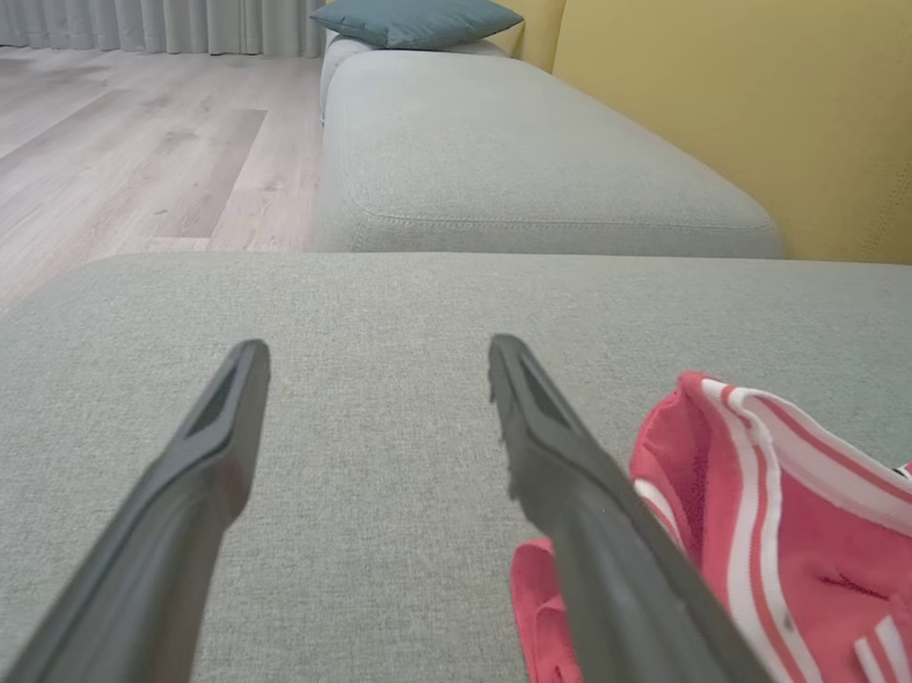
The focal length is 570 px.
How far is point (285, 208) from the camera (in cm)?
146.6
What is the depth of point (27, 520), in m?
0.238
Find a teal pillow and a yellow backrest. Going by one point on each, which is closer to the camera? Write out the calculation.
Teal pillow: pixel (416, 15), depth ≈ 157.8 cm
Yellow backrest: pixel (851, 73), depth ≈ 63.0 cm
Depths: 63.0 < 157.8
Closer to the camera: yellow backrest
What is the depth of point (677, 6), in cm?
97.7
